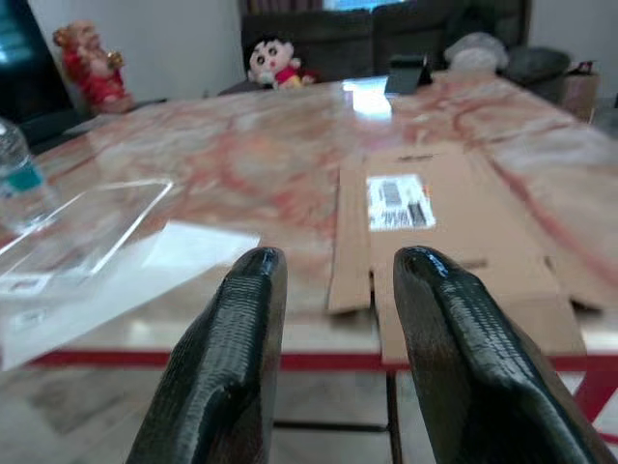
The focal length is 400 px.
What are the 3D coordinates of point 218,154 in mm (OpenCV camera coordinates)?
(-130, -109, 556)

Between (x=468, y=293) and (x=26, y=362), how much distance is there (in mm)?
273

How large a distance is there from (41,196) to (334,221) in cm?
30.3

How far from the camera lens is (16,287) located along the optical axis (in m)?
0.30

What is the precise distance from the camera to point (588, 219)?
296 mm

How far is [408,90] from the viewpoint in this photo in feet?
2.42

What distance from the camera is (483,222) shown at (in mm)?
287

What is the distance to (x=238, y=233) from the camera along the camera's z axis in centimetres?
34.2

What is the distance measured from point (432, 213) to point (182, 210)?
24.4 cm

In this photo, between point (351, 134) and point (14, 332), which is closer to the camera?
point (14, 332)

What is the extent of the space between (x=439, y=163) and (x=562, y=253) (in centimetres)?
15.7

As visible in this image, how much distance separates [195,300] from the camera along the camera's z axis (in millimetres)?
270

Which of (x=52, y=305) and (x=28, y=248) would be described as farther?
(x=28, y=248)

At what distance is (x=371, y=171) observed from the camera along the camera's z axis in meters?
0.40

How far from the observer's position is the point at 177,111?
0.88m

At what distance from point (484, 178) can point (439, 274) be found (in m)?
0.31

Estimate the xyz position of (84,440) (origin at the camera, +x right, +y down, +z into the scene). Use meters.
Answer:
(-0.557, 0.515, 0.967)

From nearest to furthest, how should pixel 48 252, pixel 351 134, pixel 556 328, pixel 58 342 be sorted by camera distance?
pixel 556 328 < pixel 58 342 < pixel 48 252 < pixel 351 134

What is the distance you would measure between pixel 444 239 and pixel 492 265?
0.04m

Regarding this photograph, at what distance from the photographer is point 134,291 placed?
0.29 m

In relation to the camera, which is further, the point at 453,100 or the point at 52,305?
the point at 453,100

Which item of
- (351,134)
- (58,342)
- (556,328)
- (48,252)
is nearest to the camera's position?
(556,328)

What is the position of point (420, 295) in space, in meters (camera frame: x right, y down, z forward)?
(0.022, 0.013, 0.080)
